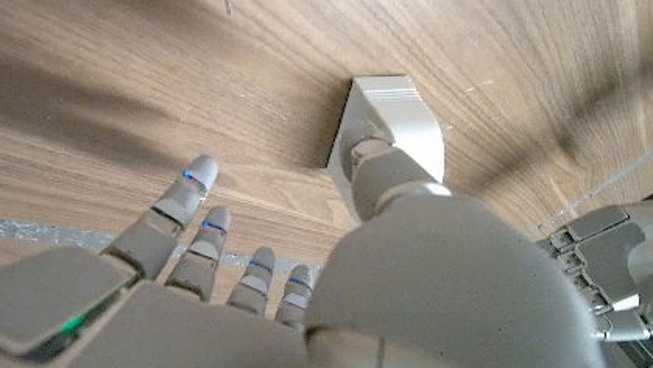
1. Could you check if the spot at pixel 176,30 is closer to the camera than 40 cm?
Yes.
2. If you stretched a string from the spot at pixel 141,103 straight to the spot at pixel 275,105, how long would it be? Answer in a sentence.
The segment joining the spot at pixel 141,103 and the spot at pixel 275,105 has a length of 8.5 cm.
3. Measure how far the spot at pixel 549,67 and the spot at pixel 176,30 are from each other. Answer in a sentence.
The 3D distance between the spot at pixel 549,67 and the spot at pixel 176,30 comes to 31.0 cm.
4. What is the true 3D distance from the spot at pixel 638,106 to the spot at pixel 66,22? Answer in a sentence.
Going straight from the spot at pixel 638,106 to the spot at pixel 66,22 covers 56.2 cm.
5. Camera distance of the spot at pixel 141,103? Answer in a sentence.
The camera's distance to the spot at pixel 141,103 comes out to 19.4 cm.
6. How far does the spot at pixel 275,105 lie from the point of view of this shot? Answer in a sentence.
In camera coordinates, the spot at pixel 275,105 has a depth of 23.8 cm.
